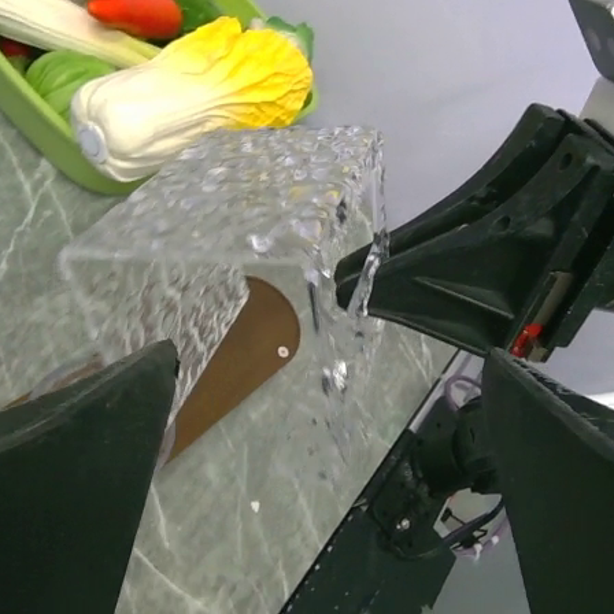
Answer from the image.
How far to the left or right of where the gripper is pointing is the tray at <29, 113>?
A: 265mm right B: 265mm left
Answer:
B
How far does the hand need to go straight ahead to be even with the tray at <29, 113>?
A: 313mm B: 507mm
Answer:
A
